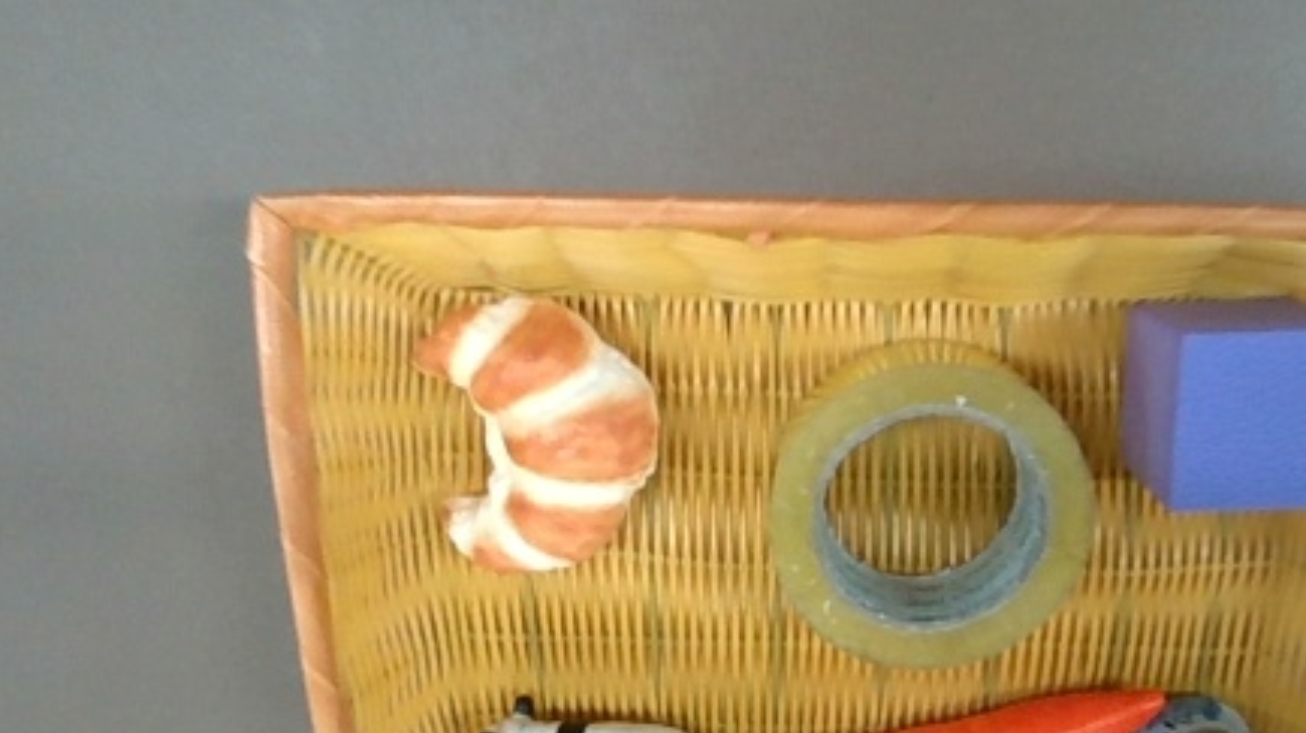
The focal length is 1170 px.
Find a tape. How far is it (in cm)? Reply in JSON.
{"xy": [945, 619], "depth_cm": 41.3}
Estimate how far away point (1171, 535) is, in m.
0.450
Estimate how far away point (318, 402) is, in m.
0.394
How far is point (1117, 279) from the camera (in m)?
0.406
